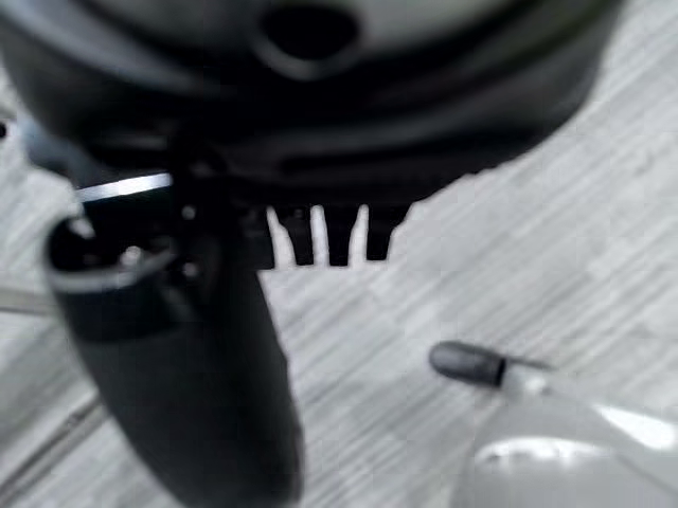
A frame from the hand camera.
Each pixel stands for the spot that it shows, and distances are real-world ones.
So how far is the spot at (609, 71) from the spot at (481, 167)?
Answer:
Approx. 77.6 cm.
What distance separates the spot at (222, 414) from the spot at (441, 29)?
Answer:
Approx. 7.8 cm.
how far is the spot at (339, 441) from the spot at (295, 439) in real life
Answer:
Approx. 61.6 cm.
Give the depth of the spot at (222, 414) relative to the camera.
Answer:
Approx. 6.8 cm.
